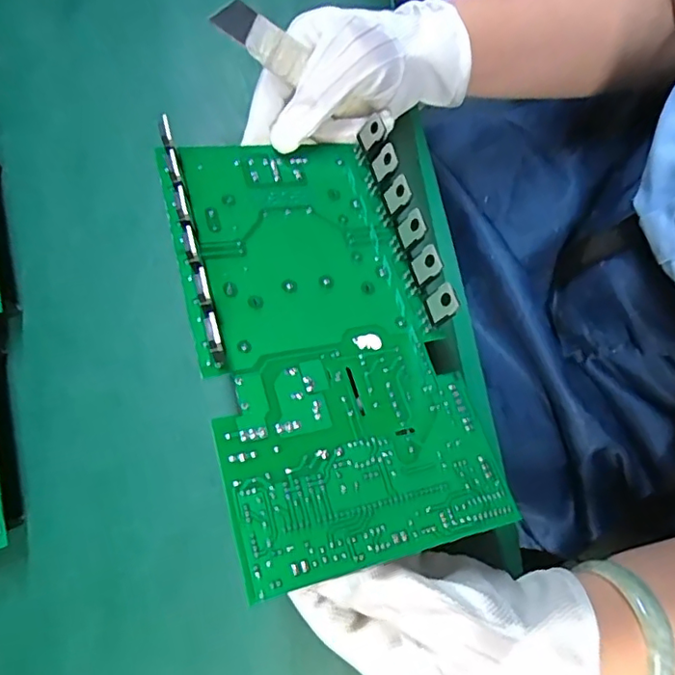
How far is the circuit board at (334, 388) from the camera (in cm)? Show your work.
Opposite edges: (165, 115), (279, 593)
Actual span ≈ 23.5 cm
Apparent span = √((279 − 165)² + (593 − 115)²) = 491 px
Focal length ≈ 560 px
Distance from the camera = focal length × actual span ÷ apparent span = 560 × 23.5 ÷ 491 = 26.8 cm
